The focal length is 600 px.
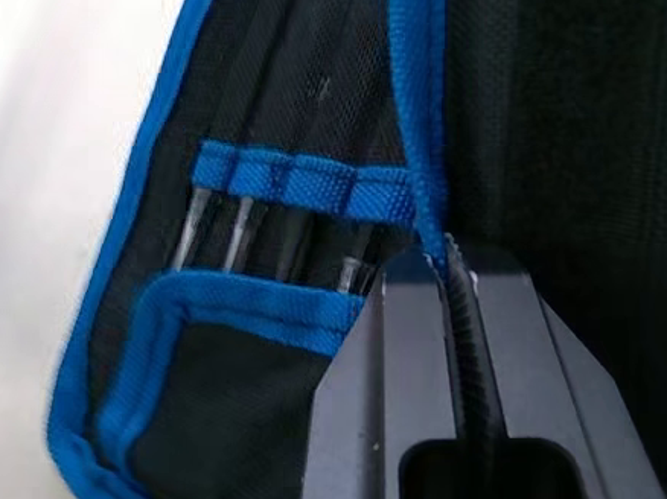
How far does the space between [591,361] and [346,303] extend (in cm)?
5.1

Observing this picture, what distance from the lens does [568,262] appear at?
91 mm

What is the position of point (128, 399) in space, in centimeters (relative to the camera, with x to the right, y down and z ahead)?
(-4.6, 3.4, 14.2)

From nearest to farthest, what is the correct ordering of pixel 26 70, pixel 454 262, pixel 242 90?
1. pixel 454 262
2. pixel 242 90
3. pixel 26 70

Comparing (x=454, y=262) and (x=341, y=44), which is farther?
(x=341, y=44)

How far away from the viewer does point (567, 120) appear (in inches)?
3.61

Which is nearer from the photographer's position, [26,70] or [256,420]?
[256,420]

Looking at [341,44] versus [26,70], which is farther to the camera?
[26,70]

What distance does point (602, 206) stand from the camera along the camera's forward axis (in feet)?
0.291

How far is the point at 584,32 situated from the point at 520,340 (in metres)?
0.054

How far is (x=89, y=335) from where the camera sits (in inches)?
6.03

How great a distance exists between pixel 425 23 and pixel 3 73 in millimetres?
178

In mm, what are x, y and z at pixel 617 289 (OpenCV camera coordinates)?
(42, 6, 86)

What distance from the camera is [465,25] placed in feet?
0.332

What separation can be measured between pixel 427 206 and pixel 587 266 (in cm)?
2.8

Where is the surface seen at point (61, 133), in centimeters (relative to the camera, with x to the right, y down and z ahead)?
(-8.7, -3.8, 19.6)

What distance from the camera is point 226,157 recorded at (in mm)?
143

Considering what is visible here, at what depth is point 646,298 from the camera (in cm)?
8.4

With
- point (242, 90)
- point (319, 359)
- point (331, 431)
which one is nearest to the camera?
point (331, 431)

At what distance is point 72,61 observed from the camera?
7.94 inches

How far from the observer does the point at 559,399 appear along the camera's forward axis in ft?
0.205
